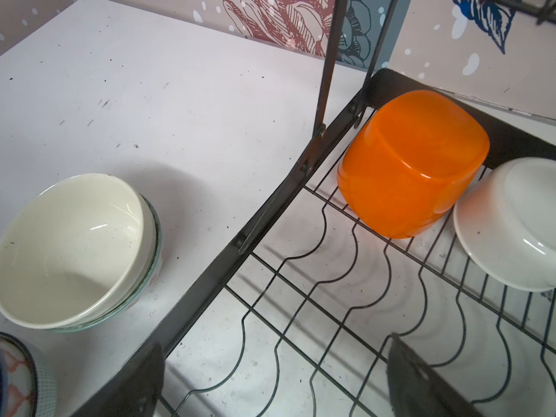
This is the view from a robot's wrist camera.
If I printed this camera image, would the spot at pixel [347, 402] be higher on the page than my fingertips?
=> no
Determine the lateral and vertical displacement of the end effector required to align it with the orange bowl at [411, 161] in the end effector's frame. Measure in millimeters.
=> 105 millimeters to the right and 37 millimeters up
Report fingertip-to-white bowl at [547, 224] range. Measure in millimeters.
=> 237 millimeters
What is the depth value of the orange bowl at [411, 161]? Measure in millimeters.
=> 185 millimeters
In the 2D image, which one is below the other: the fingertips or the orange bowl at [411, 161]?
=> the fingertips
